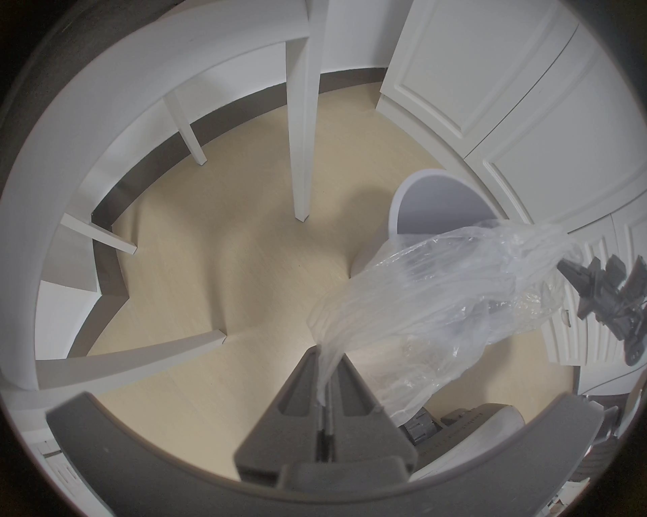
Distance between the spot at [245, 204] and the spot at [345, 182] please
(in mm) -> 269 millimeters.
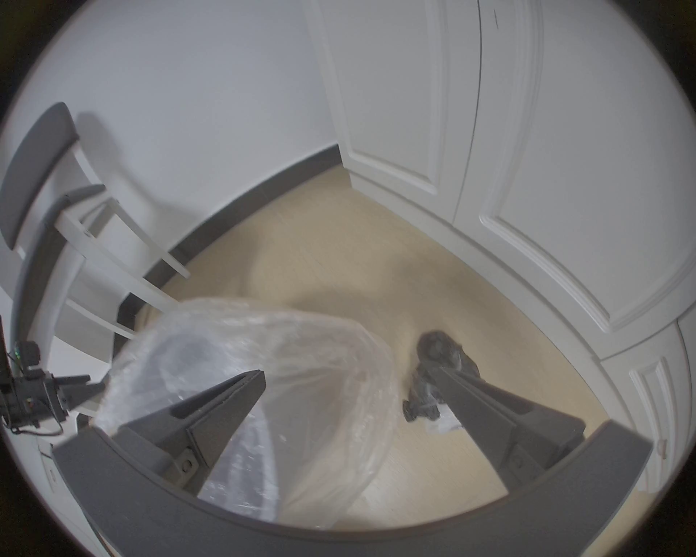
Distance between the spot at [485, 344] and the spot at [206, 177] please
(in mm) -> 890 millimeters.
